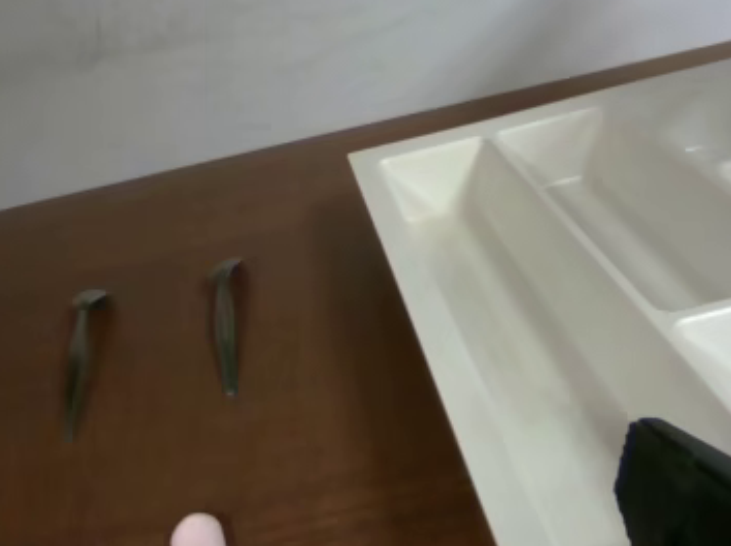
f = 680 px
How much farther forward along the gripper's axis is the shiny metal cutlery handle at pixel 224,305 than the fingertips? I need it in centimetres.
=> 28.8 cm ahead.
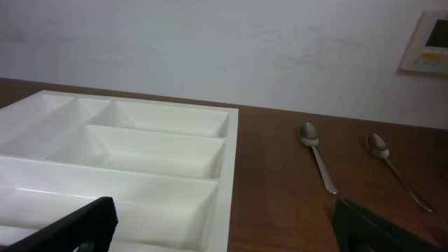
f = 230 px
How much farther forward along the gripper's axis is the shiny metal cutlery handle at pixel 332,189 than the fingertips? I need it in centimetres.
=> 21.2 cm ahead.
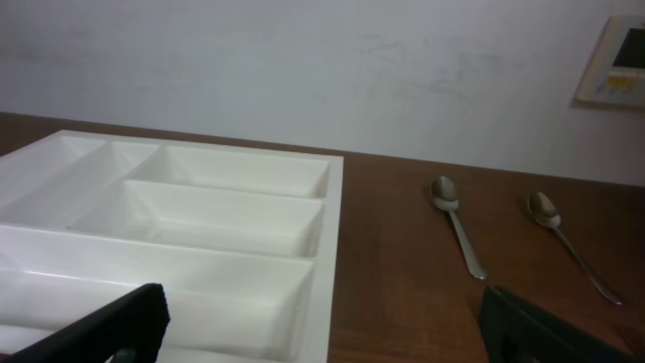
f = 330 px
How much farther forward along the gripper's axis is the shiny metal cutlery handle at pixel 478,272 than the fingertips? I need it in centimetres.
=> 21.2 cm ahead.
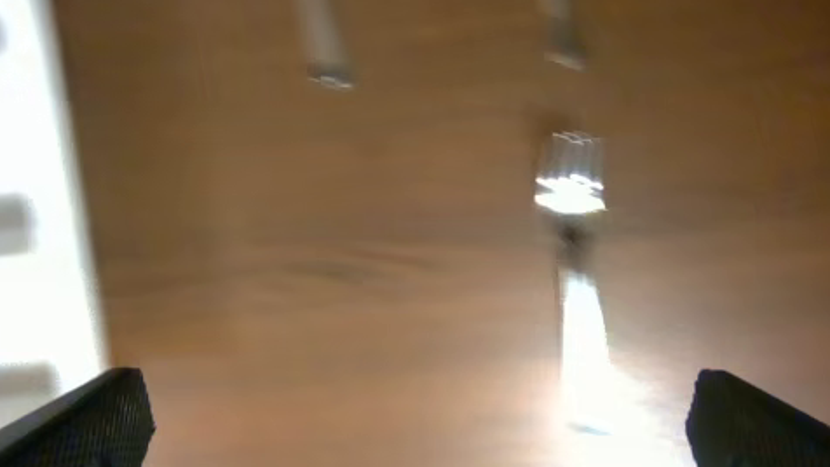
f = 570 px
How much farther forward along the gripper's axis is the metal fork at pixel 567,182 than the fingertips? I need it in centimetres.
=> 23.4 cm ahead.
